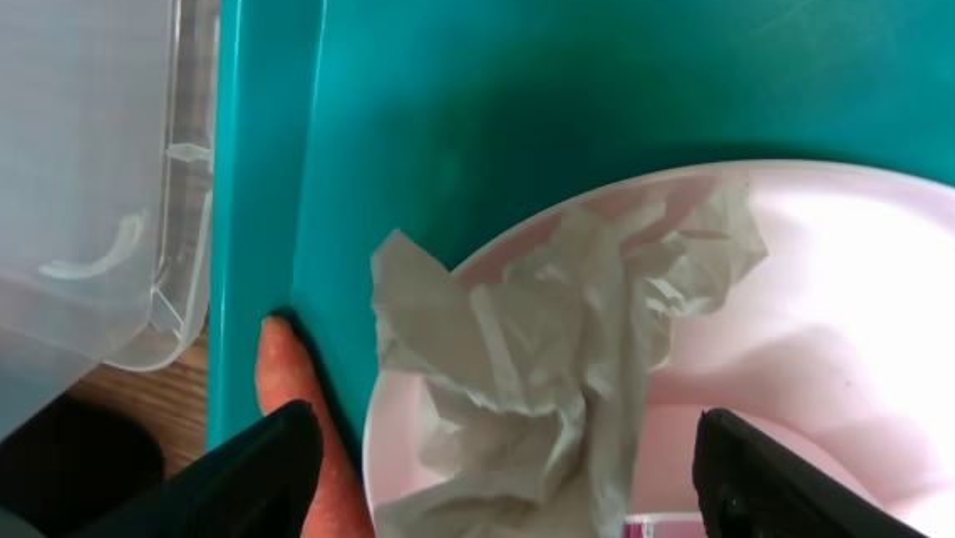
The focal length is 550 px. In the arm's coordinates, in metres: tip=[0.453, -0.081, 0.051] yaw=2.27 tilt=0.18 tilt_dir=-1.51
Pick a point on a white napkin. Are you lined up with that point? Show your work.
White napkin: pixel (535, 347)
Going straight down, the gripper lands at: (505, 422)
Offset right in the image: about 0.005 m
Offset up in the image: about 0.013 m
Image right, in the arm's axes = (cos(yaw), sin(yaw)) = (cos(2.27), sin(2.27)) = (-0.644, 0.765)
Image up, in the arm's axes = (-sin(yaw), cos(yaw)) = (-0.765, -0.644)
Move = offset right * image right + offset up * image up = 0.005 * (-0.644, 0.765) + 0.013 * (-0.765, -0.644) = (-0.013, -0.005) m
Target = tip + move = (0.453, -0.081) + (-0.013, -0.005) = (0.440, -0.086) m
Distance to move = sqrt((-0.013)^2 + (-0.005)^2) = 0.014 m
Lined up (within 0.02 m)? 0.014 < 0.02, so yes
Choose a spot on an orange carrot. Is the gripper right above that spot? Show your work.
Orange carrot: pixel (285, 379)
Going straight down, the gripper lands at: (505, 422)
Offset right in the image: about -0.067 m
Offset up in the image: about -0.024 m (as if seen from straight overhead; perspective puts the point's pixel above the landing spot)
Image right, in the arm's axes = (cos(yaw), sin(yaw)) = (cos(2.27), sin(2.27)) = (-0.644, 0.765)
Image up, in the arm's axes = (-sin(yaw), cos(yaw)) = (-0.765, -0.644)
Move = offset right * image right + offset up * image up = -0.067 * (-0.644, 0.765) + (-0.024) * (-0.765, -0.644) = (0.062, -0.036) m
Target = tip + move = (0.453, -0.081) + (0.062, -0.036) = (0.515, -0.117) m
Distance to move = sqrt(0.062^2 + (-0.036)^2) = 0.072 m
Lined up (within 0.02 m)? 0.072 >= 0.02, so no
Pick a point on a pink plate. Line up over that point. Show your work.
Pink plate: pixel (870, 344)
Going straight down, the gripper lands at: (505, 422)
Offset right in the image: about 0.079 m
Offset up in the image: about 0.000 m
Image right, in the arm's axes = (cos(yaw), sin(yaw)) = (cos(2.27), sin(2.27)) = (-0.644, 0.765)
Image up, in the arm's axes = (-sin(yaw), cos(yaw)) = (-0.765, -0.644)
Move = offset right * image right + offset up * image up = 0.079 * (-0.644, 0.765) + 0.000 * (-0.765, -0.644) = (-0.051, 0.060) m
Target = tip + move = (0.453, -0.081) + (-0.051, 0.060) = (0.402, -0.021) m
Distance to move = sqrt((-0.051)^2 + 0.060^2) = 0.079 m
Lined up already (within 0.02 m)? 0.079 >= 0.02, so no
